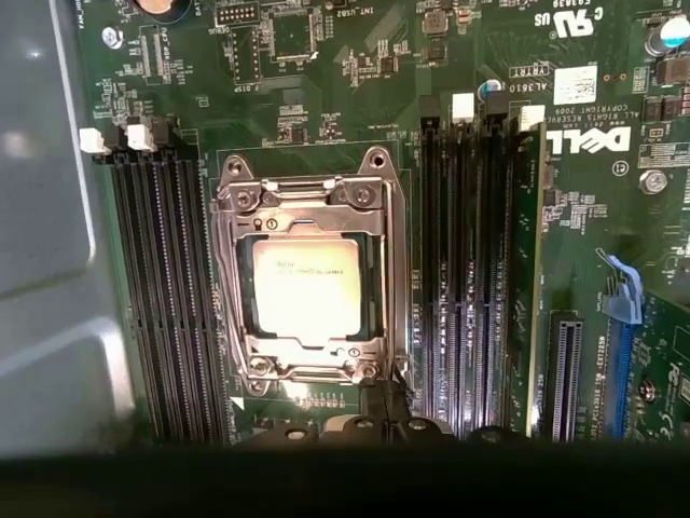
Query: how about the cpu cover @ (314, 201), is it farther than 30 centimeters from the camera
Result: nope
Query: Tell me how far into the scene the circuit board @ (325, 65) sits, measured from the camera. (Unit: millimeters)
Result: 153 millimeters
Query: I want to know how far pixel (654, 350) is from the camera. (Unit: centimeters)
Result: 13.1 centimeters
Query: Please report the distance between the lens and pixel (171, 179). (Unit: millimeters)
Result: 168 millimeters
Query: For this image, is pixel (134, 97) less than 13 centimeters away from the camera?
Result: nope
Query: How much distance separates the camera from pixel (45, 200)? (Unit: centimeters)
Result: 15.8 centimeters
